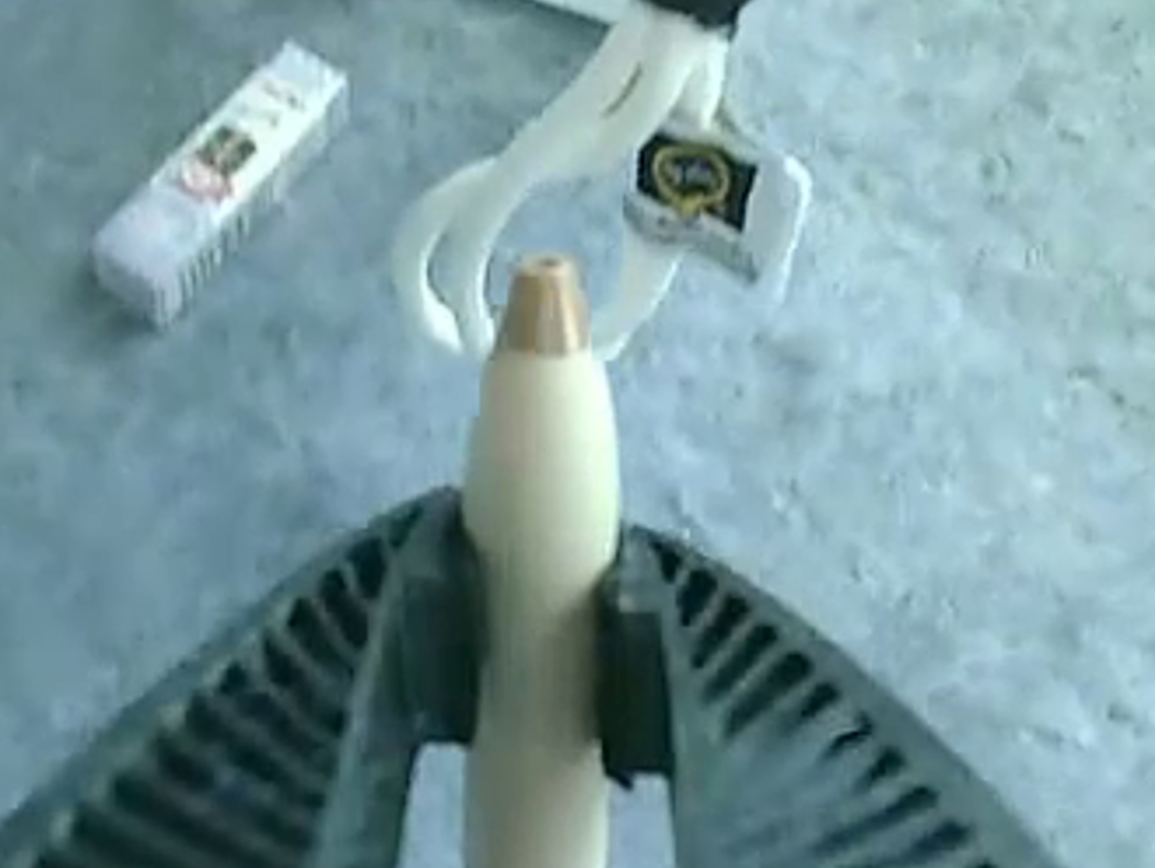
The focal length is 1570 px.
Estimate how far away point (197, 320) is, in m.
0.286
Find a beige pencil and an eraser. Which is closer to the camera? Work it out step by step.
Beige pencil: at (530, 596), depth ≈ 12.1 cm
Eraser: at (215, 176), depth ≈ 28.6 cm
Depths: 12.1 < 28.6
Answer: beige pencil
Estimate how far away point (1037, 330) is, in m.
0.317
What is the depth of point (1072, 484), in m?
0.300
